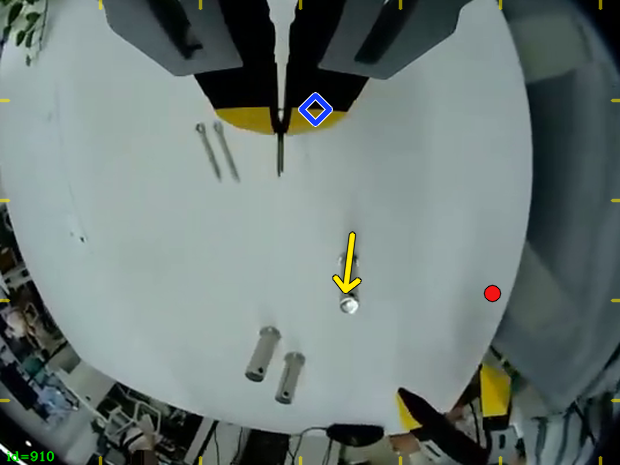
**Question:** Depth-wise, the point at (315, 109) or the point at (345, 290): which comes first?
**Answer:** the point at (315, 109)

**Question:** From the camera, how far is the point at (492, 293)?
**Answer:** 21.1 centimetres

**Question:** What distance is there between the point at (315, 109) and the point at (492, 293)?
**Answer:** 26.3 centimetres

